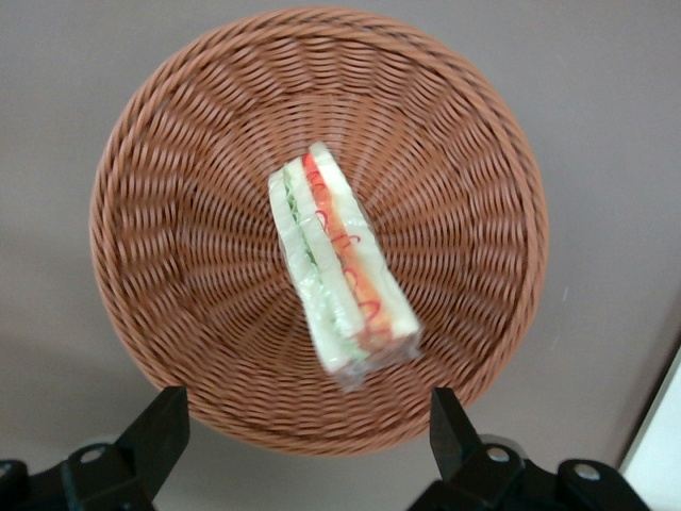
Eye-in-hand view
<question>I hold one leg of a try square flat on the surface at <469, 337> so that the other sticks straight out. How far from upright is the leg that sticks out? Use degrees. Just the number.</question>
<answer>63</answer>
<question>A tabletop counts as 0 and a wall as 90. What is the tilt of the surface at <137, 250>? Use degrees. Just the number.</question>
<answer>58</answer>
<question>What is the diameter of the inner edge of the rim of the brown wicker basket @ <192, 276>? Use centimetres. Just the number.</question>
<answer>27.2</answer>
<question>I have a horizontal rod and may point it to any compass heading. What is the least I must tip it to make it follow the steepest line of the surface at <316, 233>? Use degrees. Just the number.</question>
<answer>50</answer>
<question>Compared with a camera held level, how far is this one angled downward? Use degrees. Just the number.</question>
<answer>76</answer>
